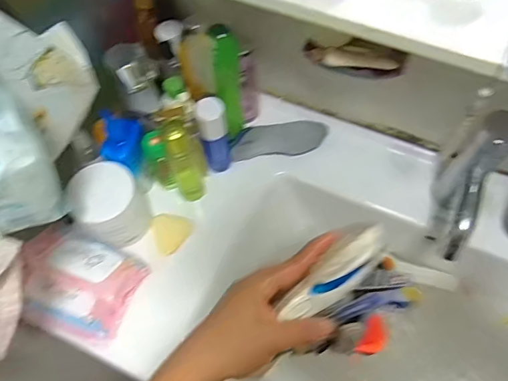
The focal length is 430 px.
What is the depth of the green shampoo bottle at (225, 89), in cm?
59.8
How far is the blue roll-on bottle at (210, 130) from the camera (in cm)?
62.1
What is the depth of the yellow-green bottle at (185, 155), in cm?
59.7
